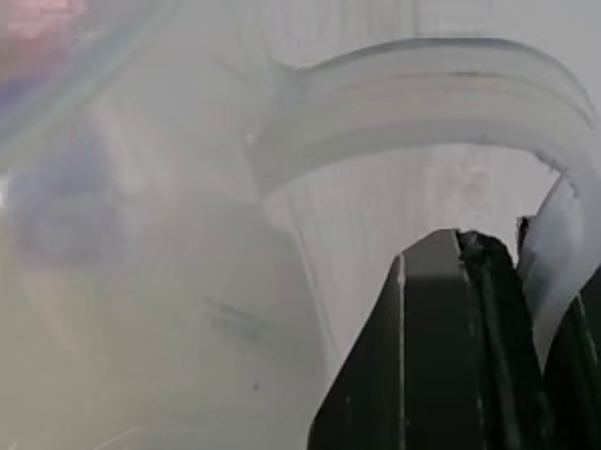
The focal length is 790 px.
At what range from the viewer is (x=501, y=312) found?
7.0cm

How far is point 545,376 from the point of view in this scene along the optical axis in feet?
0.223

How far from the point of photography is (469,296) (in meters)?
0.071

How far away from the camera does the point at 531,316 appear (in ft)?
0.231

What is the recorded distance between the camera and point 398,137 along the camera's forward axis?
0.069 meters
